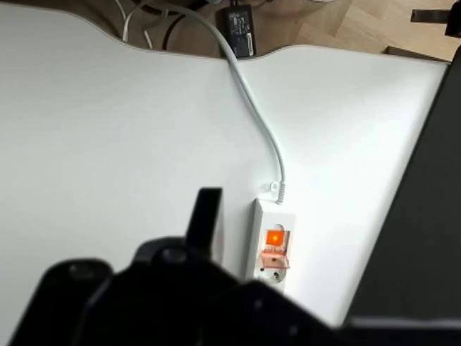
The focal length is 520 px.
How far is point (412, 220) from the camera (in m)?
0.704
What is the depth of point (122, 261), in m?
0.652
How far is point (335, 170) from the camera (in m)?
0.667
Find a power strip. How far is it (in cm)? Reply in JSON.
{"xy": [273, 215], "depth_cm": 63.6}
